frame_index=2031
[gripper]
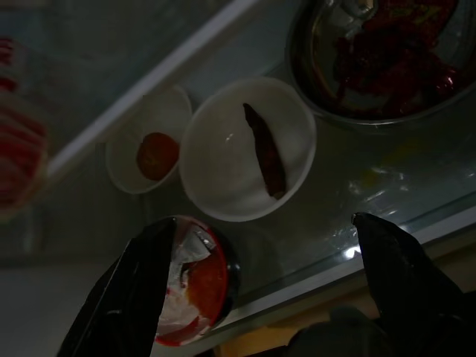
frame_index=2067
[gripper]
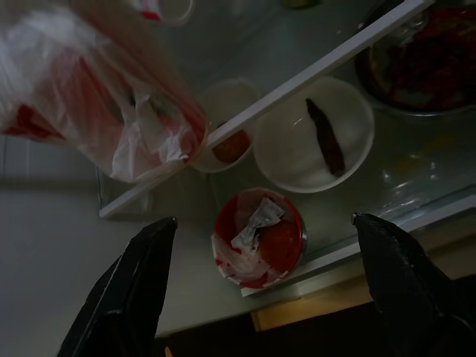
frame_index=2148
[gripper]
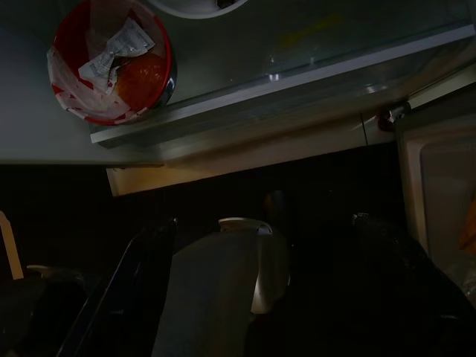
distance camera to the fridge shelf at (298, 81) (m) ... 0.330
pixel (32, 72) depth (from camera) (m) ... 0.308
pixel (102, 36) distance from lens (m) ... 0.323
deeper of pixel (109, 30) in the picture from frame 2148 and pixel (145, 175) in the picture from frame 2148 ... pixel (145, 175) in the picture from frame 2148
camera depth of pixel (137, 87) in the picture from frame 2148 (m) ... 0.322
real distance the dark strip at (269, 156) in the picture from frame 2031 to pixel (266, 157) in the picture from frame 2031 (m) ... 0.003
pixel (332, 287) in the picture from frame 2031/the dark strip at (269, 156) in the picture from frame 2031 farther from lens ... dark strip at (269, 156) in the picture from frame 2031
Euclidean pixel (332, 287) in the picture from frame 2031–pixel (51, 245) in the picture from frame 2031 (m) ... 0.276
